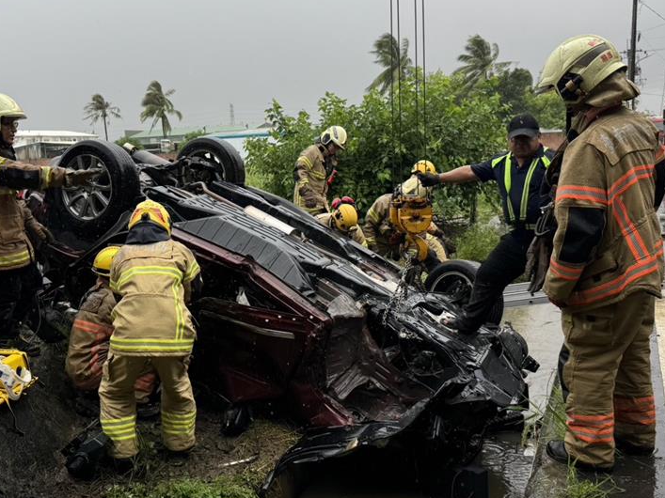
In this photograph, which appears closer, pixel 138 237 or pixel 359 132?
pixel 138 237

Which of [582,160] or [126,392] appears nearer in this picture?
[582,160]

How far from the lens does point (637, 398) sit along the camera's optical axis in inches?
123

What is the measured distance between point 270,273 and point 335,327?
0.53 metres

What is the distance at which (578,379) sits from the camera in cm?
296

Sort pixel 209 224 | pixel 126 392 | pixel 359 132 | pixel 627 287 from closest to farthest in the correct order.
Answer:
pixel 627 287
pixel 126 392
pixel 209 224
pixel 359 132

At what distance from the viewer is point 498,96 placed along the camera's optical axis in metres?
10.7

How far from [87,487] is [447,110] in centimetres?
802

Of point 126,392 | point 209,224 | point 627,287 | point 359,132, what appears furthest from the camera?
point 359,132

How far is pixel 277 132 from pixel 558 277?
8.44 m

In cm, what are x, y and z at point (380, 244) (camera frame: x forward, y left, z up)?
(742, -52, 5)

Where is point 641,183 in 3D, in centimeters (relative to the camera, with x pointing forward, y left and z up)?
(282, -124, 26)

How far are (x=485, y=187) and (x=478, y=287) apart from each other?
269 inches

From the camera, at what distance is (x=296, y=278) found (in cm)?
405

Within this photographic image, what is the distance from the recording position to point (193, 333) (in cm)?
364

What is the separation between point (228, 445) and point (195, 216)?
1645mm

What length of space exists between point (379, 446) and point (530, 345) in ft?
10.5

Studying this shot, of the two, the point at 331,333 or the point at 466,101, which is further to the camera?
the point at 466,101

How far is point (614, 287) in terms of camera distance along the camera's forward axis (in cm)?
282

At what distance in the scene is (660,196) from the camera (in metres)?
3.24

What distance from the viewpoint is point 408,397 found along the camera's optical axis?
13.1 ft

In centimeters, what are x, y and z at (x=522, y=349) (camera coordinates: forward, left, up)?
(425, -116, -62)

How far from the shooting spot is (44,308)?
5166mm
